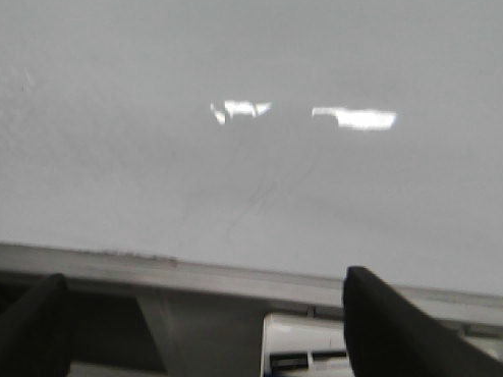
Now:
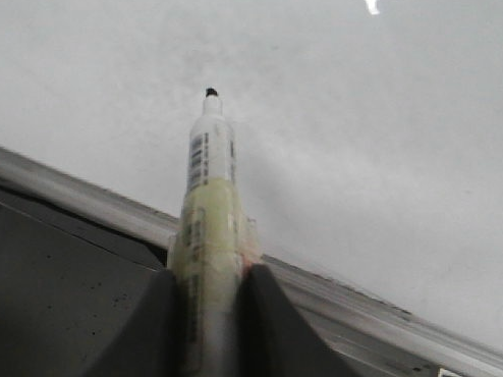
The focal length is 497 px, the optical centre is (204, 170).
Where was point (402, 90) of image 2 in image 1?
[109, 94]
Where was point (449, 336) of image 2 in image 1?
[201, 272]
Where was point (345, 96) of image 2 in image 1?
[77, 107]
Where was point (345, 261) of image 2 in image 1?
[116, 235]
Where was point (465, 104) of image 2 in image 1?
[147, 93]
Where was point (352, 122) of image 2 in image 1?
[87, 125]
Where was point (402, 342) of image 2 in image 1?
[171, 288]
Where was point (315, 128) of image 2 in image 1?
[65, 136]
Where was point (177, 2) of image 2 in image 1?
out of view
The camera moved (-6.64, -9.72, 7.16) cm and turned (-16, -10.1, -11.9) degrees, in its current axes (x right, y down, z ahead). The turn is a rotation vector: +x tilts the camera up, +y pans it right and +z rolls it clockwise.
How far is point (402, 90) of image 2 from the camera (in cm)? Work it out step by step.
Same point in image 1: (109, 94)
Lens distortion: small
Corrected for the turn = (109, 94) rotated by (16, 10.1, 11.9) degrees = (227, -66)
Shift in x = 227 - 402 = -175 px
Pixels from centre = 227 - 204 = 23 px
Depth = (focal length * move right - pixels from centre * move ahead) / shift = (497 * (-6.64) - 23 * 7.16) / (-175) = (-3300.08 - 164.68) / (-175) = -3464.76 / (-175) = 19.8 cm
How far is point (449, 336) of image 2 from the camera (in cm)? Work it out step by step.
Same point in image 1: (201, 272)
Lens distortion: small
Corrected for the turn = (201, 272) rotated by (16, 10.1, 11.9) degrees = (282, 139)
Shift in y = 139 - 336 = -197 px
Pixels from centre = 139 - 170 = -31 px
Depth = (focal length * move down - pixels from centre * move ahead) / shift = (497 * (-9.72) - (-31) * 7.16) / (-197) = (-4830.84 - (-221.96)) / (-197) = -4608.88 / (-197) = 23.4 cm
